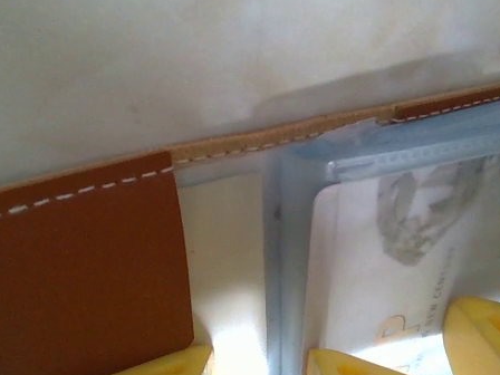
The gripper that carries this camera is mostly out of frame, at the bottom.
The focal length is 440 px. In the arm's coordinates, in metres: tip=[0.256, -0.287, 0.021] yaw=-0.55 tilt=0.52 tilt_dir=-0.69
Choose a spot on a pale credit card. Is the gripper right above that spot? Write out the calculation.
Pale credit card: pixel (433, 239)
Spot straight below the gripper: (254, 357)
Gap right in the picture: about 0.034 m
Gap up in the picture: about 0.028 m
Picture right, in the arm's axes = (cos(yaw), sin(yaw)) = (cos(-0.55), sin(-0.55)) = (0.853, -0.523)
Picture up, in the arm's axes = (-sin(yaw), cos(yaw)) = (0.523, 0.853)
Move = gap right * picture right + gap up * picture up = 0.034 * (0.853, -0.523) + 0.028 * (0.523, 0.853) = (0.044, 0.006) m
Goal = tip + move = (0.256, -0.287) + (0.044, 0.006) = (0.300, -0.281) m
Length of the move = sqrt(0.044^2 + 0.006^2) = 0.044 m
Lined up (within 0.02 m)? 0.044 >= 0.02, so no
